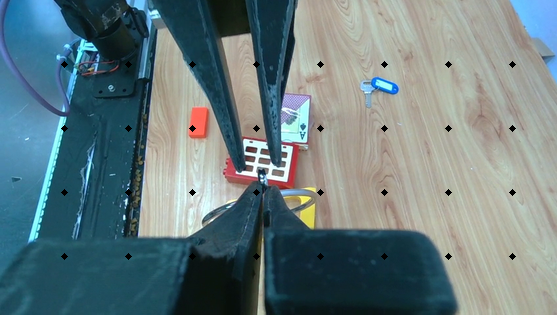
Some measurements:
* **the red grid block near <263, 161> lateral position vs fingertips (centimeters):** 1.3 left
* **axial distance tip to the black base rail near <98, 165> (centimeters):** 18.2
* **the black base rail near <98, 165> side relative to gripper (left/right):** left
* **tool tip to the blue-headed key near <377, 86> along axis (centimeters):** 31.7
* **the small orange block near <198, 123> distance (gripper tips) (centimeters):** 32.7
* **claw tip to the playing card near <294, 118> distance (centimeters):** 30.2
